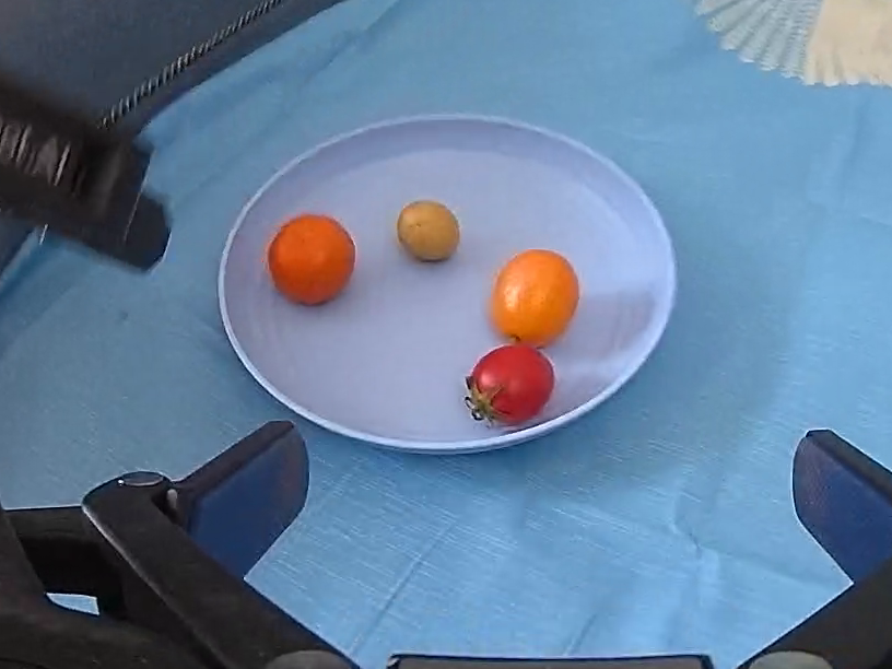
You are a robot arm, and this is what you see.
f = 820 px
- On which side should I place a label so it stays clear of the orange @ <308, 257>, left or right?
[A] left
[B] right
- B
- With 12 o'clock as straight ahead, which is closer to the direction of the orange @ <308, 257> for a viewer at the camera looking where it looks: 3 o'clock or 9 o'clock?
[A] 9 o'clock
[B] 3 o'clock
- A
